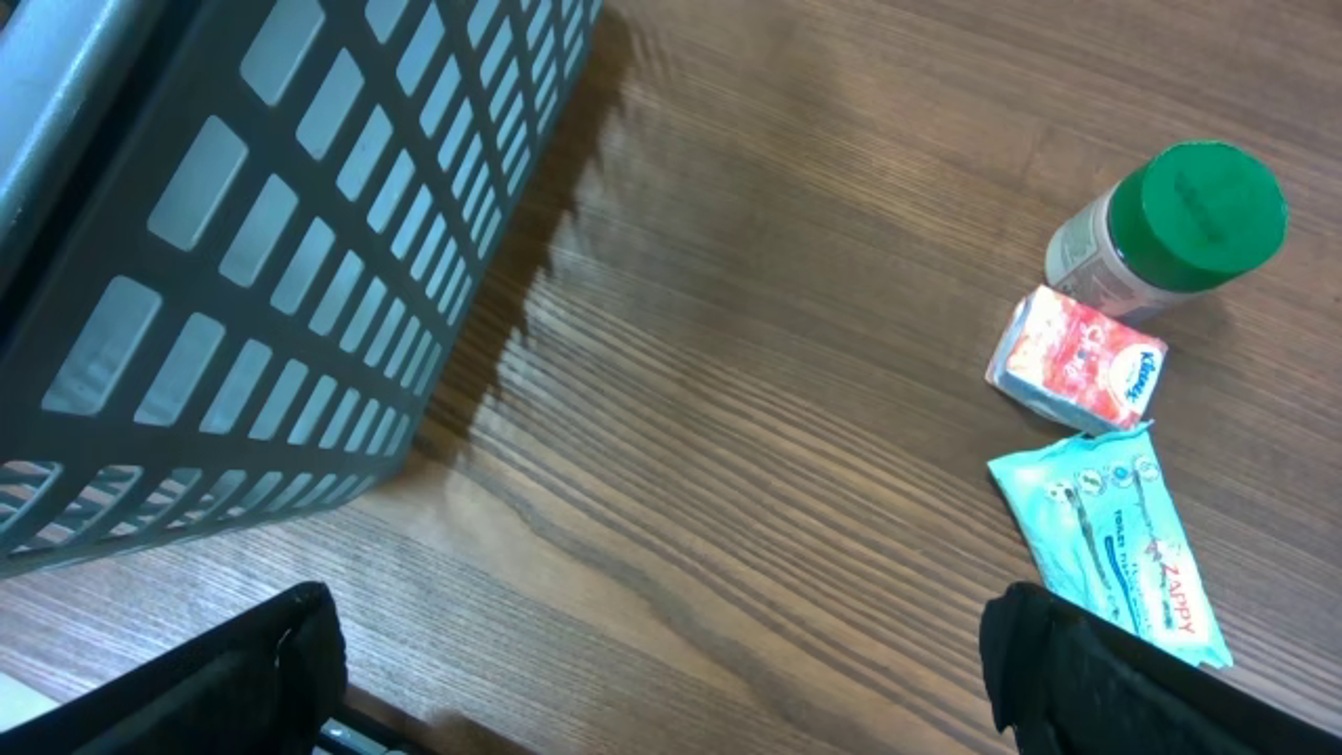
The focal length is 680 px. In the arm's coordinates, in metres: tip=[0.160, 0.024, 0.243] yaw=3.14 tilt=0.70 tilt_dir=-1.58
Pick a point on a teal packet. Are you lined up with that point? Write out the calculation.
Teal packet: pixel (1083, 485)
Going straight down, the gripper lands at: (665, 567)
Offset right in the picture ≈ 0.204 m
Offset up in the picture ≈ 0.040 m
Picture right, in the arm's axes = (cos(yaw), sin(yaw)) = (cos(3.14), sin(3.14)) = (-1.000, 0.002)
Picture up, in the arm's axes = (-sin(yaw), cos(yaw)) = (-0.002, -1.000)
Move = offset right × picture right + offset up × picture up = 0.204 × (-1.000, 0.002) + 0.040 × (-0.002, -1.000) = (-0.204, -0.040) m
New position = tip + move = (0.160, 0.024) + (-0.204, -0.040) = (-0.044, -0.016) m
Length of the move = √((-0.204)² + (-0.040)²) = 0.208 m
Lined up (within 0.02 m)? 0.208 ≥ 0.02, so no
